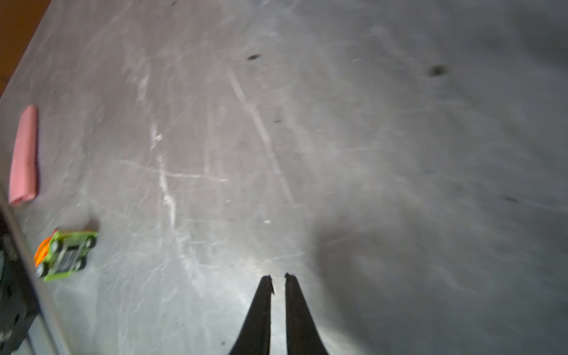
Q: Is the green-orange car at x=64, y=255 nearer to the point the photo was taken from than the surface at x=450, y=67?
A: no
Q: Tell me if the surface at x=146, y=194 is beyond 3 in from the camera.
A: yes
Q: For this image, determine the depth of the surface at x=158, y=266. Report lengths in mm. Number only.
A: 168
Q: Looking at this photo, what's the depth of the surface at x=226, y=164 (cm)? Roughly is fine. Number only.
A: 16
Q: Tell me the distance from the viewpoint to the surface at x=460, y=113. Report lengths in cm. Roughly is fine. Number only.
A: 11
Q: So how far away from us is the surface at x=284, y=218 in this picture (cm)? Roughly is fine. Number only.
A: 14
